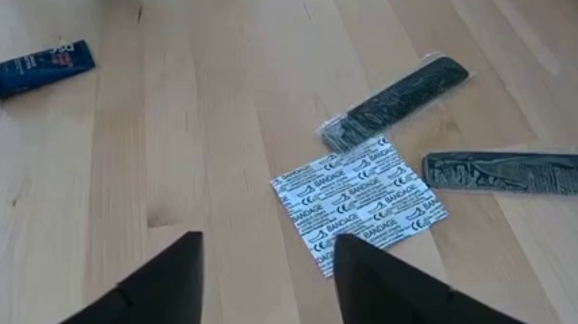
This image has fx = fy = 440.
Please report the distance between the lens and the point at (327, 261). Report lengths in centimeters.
It's roughly 28.4 centimetres from the lens.
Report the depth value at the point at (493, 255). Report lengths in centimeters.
About 28.1 centimetres.
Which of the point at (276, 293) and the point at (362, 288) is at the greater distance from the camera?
I think the point at (276, 293).
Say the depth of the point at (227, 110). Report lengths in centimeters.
Estimated at 36.2 centimetres.
